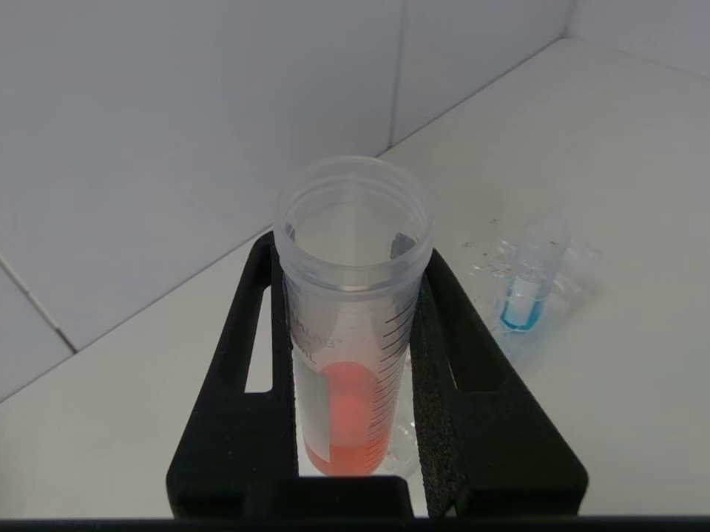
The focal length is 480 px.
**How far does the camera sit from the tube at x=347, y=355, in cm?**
11.3 cm.

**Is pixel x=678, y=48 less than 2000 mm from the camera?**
Yes.

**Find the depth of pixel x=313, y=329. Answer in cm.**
11.0 cm.

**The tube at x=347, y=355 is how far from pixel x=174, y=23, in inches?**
11.1 in.

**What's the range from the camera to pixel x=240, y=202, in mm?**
442 mm.

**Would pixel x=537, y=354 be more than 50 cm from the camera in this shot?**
No.

